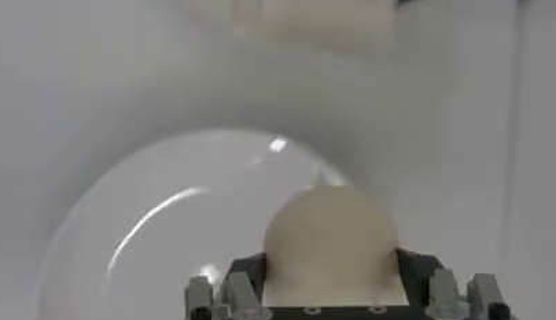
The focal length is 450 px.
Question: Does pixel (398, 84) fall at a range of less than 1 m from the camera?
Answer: yes

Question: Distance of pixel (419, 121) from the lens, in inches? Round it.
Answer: About 19 in.

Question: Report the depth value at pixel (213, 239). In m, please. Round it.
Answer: The camera is 0.42 m from pixel (213, 239).

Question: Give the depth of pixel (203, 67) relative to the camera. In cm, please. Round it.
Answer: About 43 cm from the camera.

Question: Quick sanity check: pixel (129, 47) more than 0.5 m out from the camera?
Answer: no

